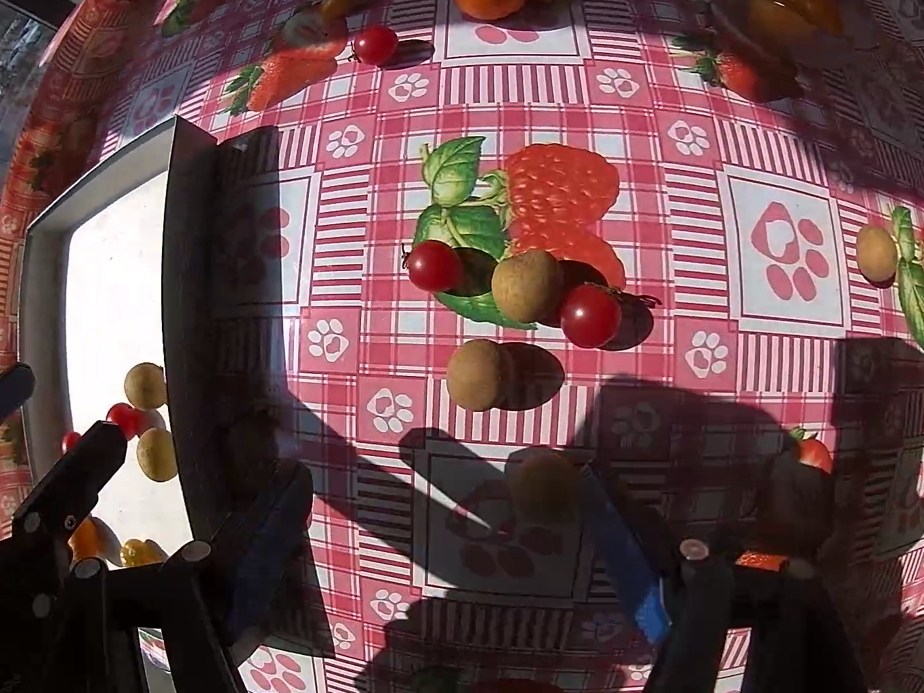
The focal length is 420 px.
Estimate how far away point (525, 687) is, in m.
0.15
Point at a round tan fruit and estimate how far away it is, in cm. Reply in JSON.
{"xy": [527, 284], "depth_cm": 13.2}
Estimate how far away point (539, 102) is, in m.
0.15
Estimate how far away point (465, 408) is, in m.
0.14
